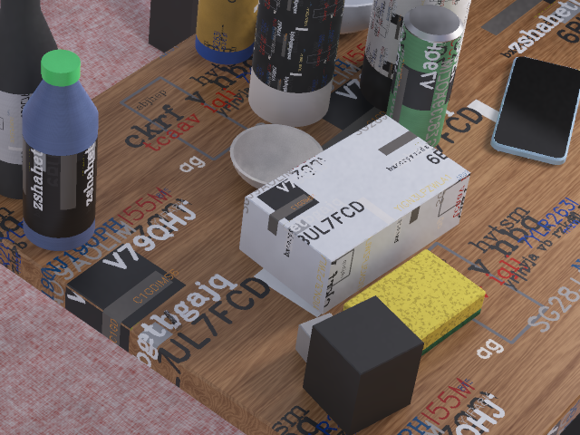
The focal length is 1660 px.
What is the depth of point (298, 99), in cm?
151.1
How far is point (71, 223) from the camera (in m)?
1.364
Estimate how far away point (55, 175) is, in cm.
132.5
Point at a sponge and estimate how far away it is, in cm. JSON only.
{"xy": [427, 297], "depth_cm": 134.9}
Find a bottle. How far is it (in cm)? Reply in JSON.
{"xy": [59, 157], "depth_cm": 131.2}
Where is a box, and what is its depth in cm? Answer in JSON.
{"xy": [362, 365], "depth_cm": 122.4}
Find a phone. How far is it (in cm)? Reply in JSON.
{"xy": [537, 111], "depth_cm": 157.5}
